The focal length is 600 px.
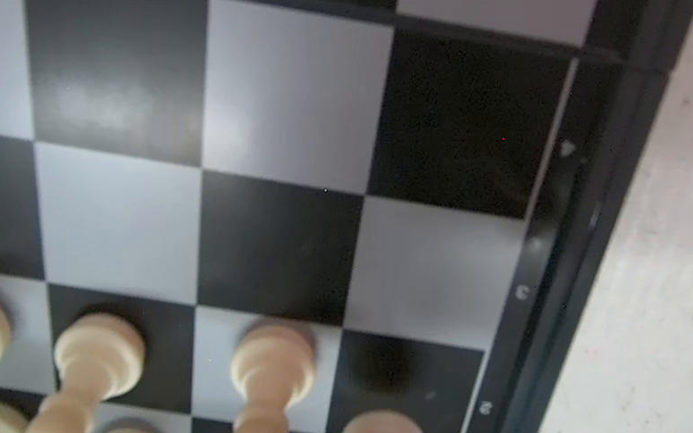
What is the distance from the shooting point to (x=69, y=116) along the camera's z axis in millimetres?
98

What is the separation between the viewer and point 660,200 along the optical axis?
0.120 meters

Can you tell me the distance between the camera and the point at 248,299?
0.114m

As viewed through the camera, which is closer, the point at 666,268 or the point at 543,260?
the point at 543,260

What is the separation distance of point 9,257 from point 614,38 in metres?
0.108

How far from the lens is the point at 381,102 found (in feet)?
0.304

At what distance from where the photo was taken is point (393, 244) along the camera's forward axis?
106mm

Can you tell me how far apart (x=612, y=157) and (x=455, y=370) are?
5.0 centimetres

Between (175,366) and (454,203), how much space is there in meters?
0.063

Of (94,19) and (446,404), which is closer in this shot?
(94,19)

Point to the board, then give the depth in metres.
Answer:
(107, 45), 0.091 metres

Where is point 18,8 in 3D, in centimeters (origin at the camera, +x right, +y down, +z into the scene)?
(-4.9, -3.0, 9.0)

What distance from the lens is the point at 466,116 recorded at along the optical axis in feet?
0.304

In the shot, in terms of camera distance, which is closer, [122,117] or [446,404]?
[122,117]

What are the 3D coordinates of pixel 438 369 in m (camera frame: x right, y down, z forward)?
(0.018, 0.027, 0.119)

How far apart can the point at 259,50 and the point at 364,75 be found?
16 mm

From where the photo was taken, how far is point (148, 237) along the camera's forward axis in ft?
0.357

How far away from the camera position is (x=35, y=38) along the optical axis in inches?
3.61
